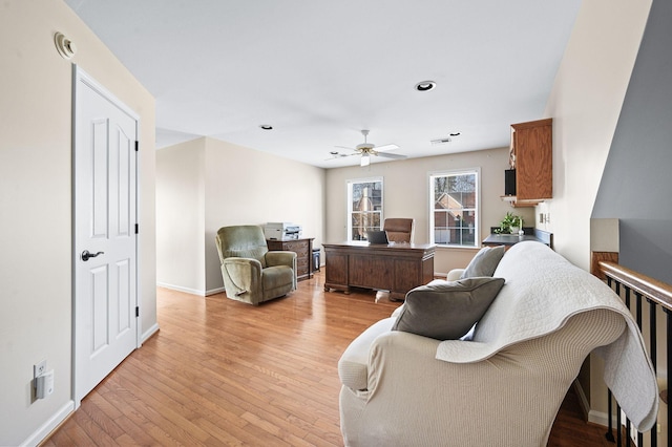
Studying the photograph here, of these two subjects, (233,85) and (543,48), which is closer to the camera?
(543,48)

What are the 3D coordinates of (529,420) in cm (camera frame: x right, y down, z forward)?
(75, 77, 110)

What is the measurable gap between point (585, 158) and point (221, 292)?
15.7 feet

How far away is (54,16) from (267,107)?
191cm

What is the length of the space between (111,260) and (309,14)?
7.76 feet

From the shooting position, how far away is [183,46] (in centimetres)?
219

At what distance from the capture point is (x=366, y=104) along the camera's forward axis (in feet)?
10.8

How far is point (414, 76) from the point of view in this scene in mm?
2641

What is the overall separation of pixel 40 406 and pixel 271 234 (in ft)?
12.6

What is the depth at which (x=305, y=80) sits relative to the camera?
8.97 feet

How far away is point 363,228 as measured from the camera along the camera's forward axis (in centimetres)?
698

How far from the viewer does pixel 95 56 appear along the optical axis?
6.81 ft

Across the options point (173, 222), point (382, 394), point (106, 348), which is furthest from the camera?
point (173, 222)

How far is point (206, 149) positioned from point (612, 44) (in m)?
4.63

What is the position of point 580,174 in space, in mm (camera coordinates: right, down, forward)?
(1616, -323, 1879)

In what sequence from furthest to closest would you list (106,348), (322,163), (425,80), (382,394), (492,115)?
(322,163) > (492,115) > (425,80) > (106,348) > (382,394)

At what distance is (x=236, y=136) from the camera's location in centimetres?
458

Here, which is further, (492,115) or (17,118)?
(492,115)

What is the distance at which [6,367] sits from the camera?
138 cm

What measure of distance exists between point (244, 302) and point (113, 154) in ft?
8.25

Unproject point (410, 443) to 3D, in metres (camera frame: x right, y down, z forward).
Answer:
(0.33, 0.99, 1.28)

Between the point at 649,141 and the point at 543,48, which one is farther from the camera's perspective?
the point at 543,48

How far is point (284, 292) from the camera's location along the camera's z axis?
427 cm
